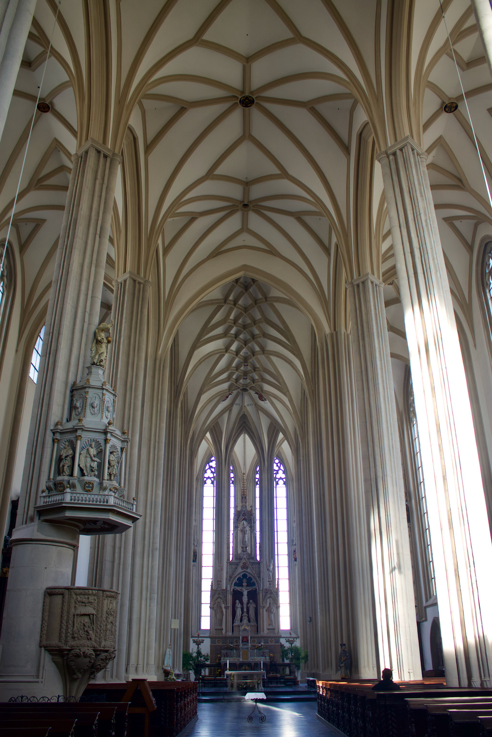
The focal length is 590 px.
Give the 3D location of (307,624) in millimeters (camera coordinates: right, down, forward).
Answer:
(2775, 11588, 26734)

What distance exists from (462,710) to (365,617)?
37.2 ft

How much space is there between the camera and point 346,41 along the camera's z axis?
470 inches

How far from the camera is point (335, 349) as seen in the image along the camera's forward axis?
18.7 m

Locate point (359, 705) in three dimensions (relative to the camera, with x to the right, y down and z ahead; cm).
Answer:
(152, 451, 788)

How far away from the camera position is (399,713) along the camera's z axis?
643 centimetres

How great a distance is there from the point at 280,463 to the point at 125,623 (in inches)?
932

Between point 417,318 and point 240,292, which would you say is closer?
point 417,318

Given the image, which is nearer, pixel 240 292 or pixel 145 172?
pixel 145 172

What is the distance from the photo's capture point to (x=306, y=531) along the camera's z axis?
27.2 meters

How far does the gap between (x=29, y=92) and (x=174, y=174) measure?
410cm

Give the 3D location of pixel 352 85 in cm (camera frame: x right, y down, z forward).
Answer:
(219, -583, 1212)

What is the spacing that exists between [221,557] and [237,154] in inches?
872

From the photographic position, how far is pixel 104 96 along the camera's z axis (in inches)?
435

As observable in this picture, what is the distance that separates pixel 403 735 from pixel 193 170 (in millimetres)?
14087

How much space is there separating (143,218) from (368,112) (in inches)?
251

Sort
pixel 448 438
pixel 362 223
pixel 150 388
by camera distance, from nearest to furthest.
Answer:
pixel 448 438 → pixel 362 223 → pixel 150 388

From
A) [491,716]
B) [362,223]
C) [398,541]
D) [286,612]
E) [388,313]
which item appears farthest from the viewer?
[286,612]

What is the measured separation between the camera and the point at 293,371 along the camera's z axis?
2733 centimetres

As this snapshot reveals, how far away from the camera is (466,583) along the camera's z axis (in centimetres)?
767

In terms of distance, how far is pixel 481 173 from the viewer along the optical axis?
14328mm

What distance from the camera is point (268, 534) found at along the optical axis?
1277 inches

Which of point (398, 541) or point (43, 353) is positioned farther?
point (398, 541)
